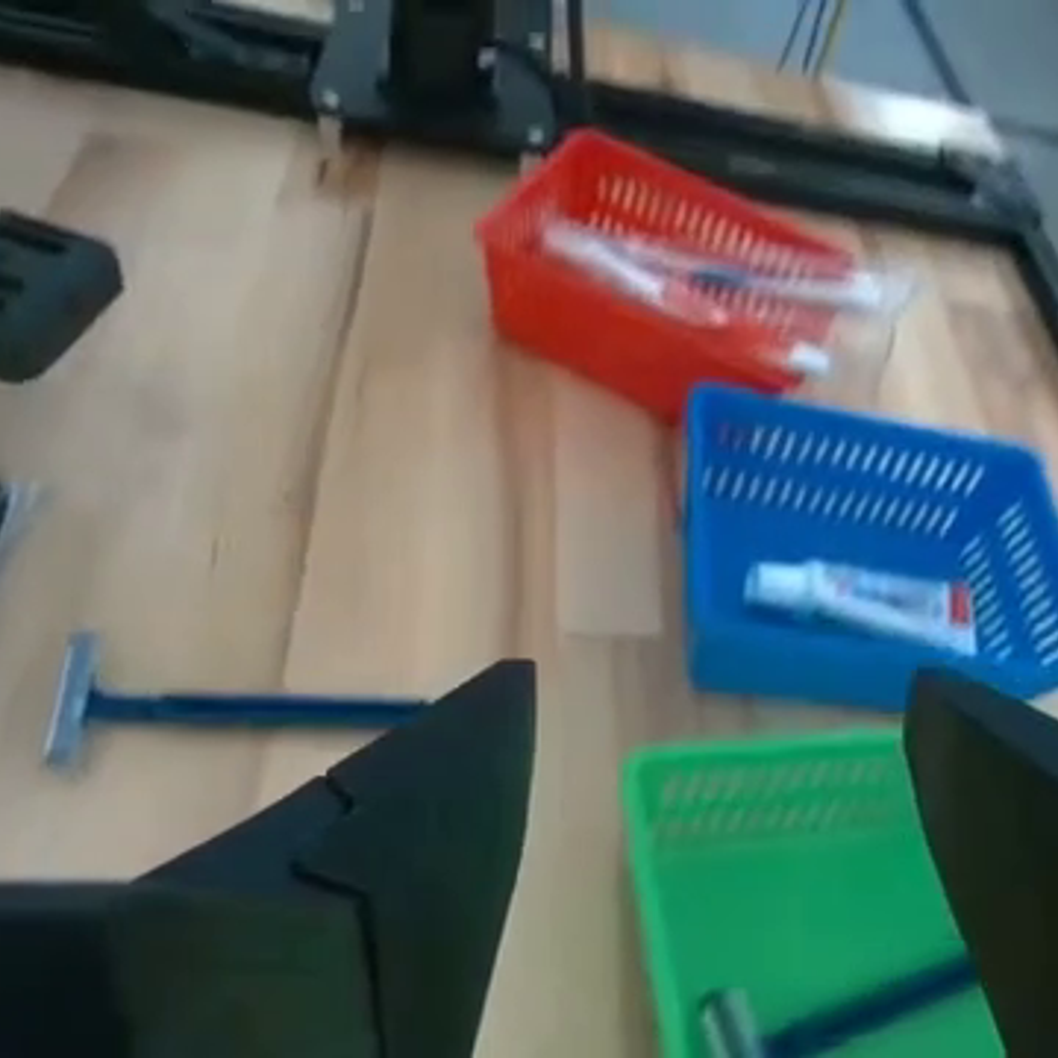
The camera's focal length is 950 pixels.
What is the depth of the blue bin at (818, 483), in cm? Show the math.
Actual size: about 11.7 cm
Edges: (879, 709), (911, 426)
Size in pixels = sqrt((911 - 879)^2 + (709 - 426)^2) = 285 px
Distance = focal length * actual size / size in pixels = 950 * 11.7 / 285 = 39.0 cm
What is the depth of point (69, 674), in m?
0.286
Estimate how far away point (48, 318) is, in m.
0.270
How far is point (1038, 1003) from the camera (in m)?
0.077
